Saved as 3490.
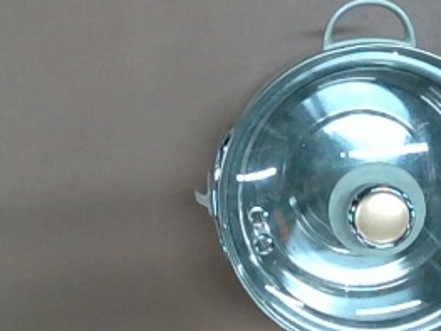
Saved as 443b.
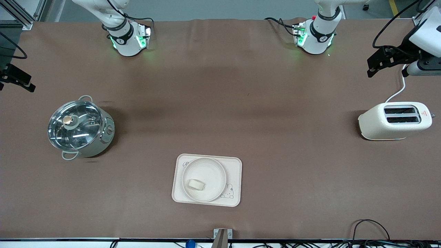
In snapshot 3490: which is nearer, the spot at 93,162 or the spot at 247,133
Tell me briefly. The spot at 247,133, I think.
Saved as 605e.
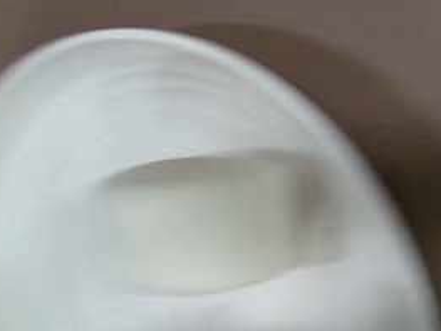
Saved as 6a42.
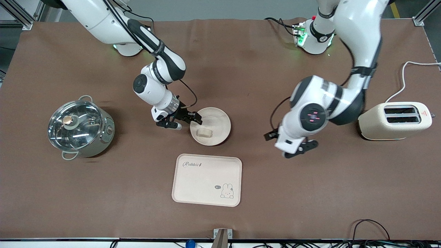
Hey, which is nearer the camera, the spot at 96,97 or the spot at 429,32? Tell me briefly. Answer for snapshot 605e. The spot at 429,32, I think.
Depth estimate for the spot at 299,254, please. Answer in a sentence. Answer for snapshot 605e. It's about 204mm away.
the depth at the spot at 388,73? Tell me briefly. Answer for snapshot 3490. Looks like 514mm.
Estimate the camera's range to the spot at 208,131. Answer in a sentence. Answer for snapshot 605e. I'd estimate 210mm.
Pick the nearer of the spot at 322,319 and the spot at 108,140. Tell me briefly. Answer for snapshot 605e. Closer: the spot at 322,319
